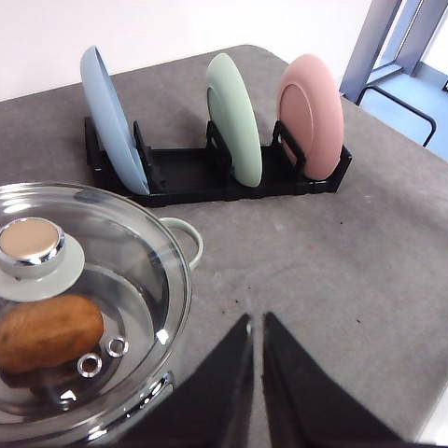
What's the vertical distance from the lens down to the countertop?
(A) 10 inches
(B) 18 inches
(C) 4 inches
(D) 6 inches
B
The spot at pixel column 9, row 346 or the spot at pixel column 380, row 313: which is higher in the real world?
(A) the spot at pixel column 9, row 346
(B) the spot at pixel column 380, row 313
A
